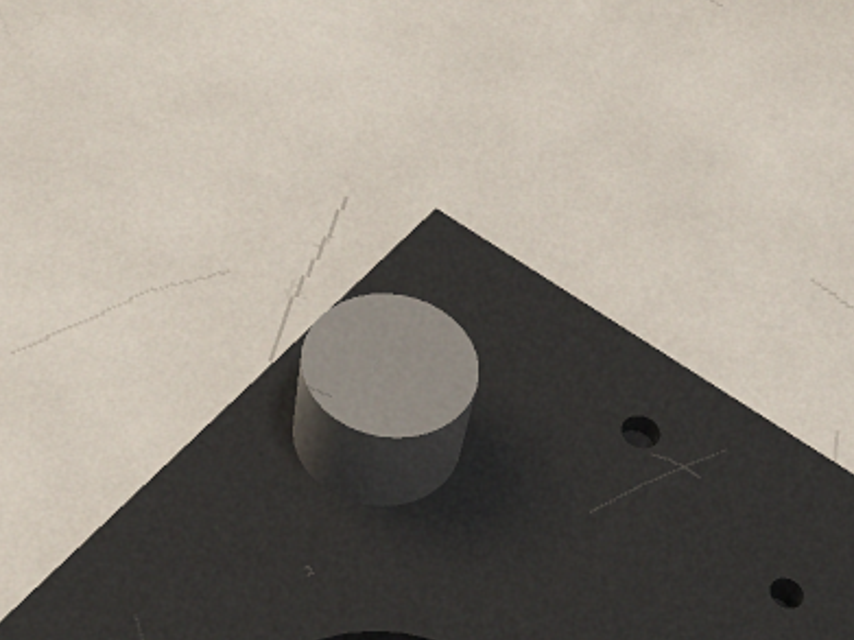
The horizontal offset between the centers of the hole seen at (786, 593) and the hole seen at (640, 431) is 3.5 centimeters.
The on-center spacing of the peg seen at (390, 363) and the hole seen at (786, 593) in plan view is 6.8 centimeters.
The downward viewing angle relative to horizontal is 51°.
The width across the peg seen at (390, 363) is 2.7 centimeters.
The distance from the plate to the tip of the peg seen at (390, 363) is 1.9 centimeters.
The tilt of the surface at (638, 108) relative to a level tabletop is 0°.
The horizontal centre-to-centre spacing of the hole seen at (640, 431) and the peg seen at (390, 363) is 4.3 centimeters.
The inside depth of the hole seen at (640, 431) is 0.4 centimeters.
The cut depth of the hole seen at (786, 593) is 0.6 centimeters.
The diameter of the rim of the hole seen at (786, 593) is 0.5 centimeters.
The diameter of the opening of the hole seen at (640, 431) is 0.6 centimeters.
